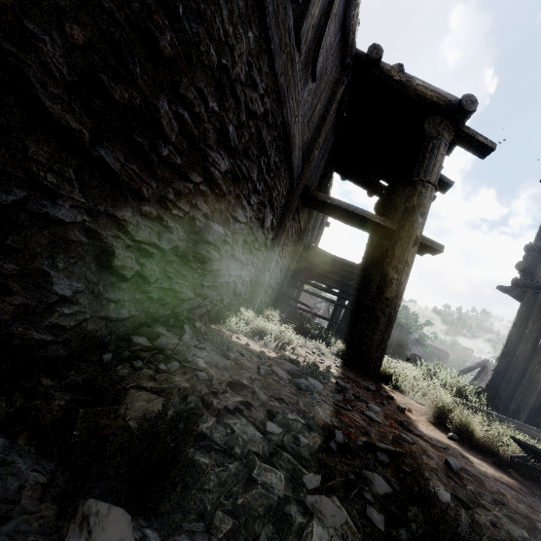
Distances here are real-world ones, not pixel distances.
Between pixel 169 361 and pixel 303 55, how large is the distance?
122 inches

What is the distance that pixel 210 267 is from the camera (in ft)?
9.55

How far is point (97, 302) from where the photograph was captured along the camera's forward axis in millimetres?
1622

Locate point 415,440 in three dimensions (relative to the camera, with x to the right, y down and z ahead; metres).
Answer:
(1.07, 1.24, 2.28)

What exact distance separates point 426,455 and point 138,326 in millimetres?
2077

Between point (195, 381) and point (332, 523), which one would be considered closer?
point (332, 523)

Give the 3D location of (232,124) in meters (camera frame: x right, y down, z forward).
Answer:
(-0.27, -1.05, 2.21)

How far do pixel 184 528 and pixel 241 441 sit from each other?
18.7 inches

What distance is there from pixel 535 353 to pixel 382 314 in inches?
144

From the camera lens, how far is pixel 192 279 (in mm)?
2644

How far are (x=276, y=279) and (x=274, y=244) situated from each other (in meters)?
1.73

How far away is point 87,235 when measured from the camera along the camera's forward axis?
4.54ft

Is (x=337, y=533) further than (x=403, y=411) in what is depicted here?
No

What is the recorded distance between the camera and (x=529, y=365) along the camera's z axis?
5888 mm

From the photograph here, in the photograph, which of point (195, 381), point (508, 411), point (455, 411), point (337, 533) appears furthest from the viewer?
point (508, 411)

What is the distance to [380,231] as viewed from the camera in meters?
5.56

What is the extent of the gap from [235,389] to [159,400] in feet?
1.65

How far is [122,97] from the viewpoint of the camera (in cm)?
127

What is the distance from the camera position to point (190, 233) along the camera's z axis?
7.49 feet

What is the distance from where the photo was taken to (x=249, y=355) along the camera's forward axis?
8.89 ft

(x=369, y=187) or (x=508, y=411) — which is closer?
(x=508, y=411)

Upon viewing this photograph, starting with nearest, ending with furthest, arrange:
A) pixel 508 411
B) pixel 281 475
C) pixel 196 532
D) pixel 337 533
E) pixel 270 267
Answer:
pixel 196 532
pixel 337 533
pixel 281 475
pixel 270 267
pixel 508 411

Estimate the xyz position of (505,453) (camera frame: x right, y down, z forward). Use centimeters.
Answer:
(213, 166, 279)
